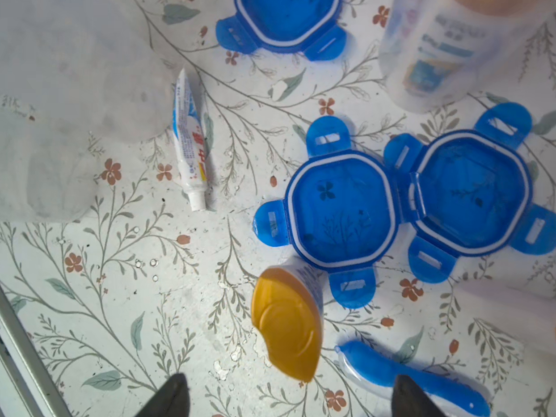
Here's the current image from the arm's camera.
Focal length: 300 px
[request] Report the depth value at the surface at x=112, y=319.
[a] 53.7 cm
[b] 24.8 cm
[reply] [b]
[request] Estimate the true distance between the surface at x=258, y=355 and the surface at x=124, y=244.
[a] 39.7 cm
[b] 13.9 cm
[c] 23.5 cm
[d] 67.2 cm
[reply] [b]
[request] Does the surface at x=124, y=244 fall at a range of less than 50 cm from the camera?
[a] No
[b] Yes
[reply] [b]
